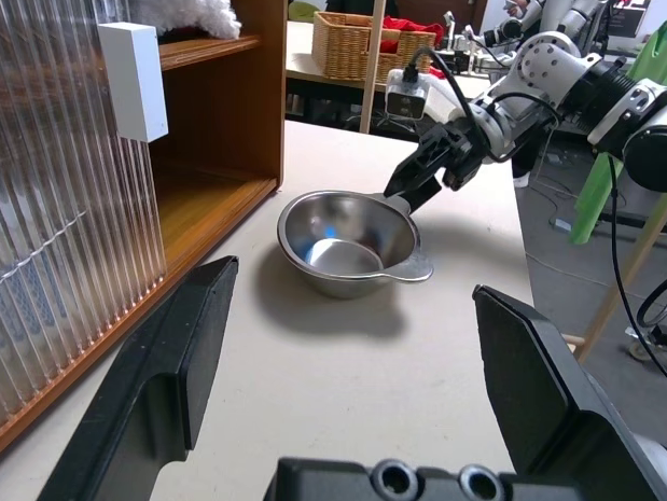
From the viewpoint of this photo, pixel (469,407) is 26.0 centimetres away.
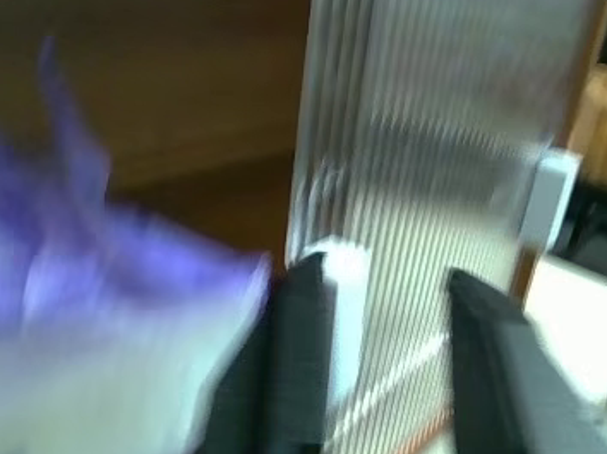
From the viewpoint of this photo, pixel (42,441) is 19.6 centimetres away.
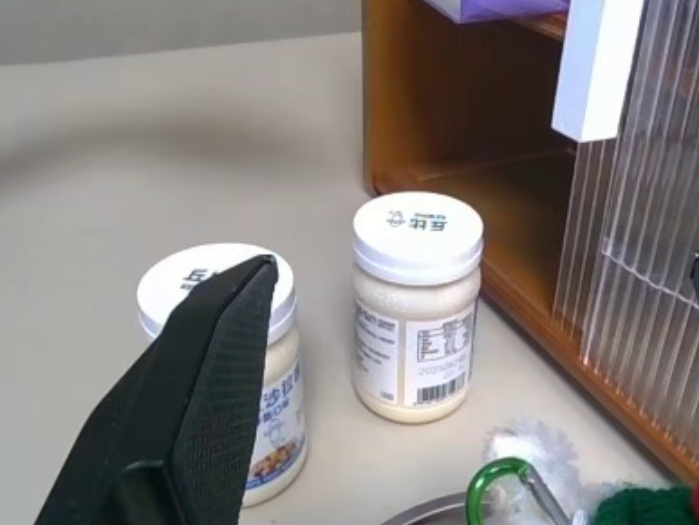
From the viewpoint of this photo, pixel (504,488) is 20.4 centimetres away.
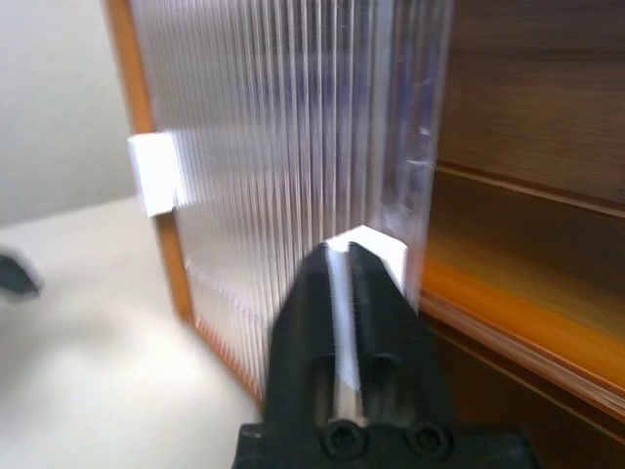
From the viewpoint of this photo, pixel (183,324) is 36.8 centimetres away.
